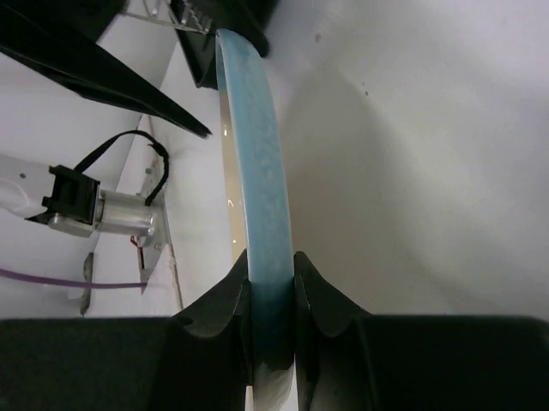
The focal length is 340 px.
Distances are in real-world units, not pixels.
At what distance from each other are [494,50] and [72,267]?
1.134 m

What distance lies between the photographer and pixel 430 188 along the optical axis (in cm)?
17.6

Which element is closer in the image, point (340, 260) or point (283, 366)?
point (283, 366)

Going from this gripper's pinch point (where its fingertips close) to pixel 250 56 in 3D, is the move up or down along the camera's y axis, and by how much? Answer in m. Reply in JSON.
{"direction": "up", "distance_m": 0.077}

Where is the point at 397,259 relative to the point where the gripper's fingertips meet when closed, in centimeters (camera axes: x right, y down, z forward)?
(6.7, 0.6, 3.6)

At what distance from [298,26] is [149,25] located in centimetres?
51.8

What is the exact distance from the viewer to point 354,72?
23.8cm

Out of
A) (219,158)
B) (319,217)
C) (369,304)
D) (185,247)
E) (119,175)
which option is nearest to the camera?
(369,304)

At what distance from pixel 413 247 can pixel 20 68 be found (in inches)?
32.38

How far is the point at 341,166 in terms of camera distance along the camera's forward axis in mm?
232

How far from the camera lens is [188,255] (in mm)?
426

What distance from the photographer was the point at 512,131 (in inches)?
5.85

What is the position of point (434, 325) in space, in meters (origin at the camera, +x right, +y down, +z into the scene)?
(0.015, 0.012, 0.033)

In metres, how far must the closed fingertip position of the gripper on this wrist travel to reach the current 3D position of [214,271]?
0.226

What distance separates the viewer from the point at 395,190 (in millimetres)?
193

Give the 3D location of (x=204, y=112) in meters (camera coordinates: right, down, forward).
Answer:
(-0.105, -0.134, 0.465)

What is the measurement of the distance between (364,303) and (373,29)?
183 millimetres

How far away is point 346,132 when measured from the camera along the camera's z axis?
0.234 meters

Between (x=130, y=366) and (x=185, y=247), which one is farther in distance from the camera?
(x=185, y=247)

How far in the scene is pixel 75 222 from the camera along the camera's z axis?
467 mm

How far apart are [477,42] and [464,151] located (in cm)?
5.7

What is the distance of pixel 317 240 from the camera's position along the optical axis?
23.9cm

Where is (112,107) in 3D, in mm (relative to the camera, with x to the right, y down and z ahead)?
(-387, -236, 771)

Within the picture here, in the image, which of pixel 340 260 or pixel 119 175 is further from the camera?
pixel 119 175

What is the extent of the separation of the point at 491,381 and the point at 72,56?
0.163m

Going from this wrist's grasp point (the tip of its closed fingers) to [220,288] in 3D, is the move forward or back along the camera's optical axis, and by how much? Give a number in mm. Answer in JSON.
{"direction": "back", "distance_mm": 50}

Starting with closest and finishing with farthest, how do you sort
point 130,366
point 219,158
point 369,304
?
1. point 130,366
2. point 369,304
3. point 219,158
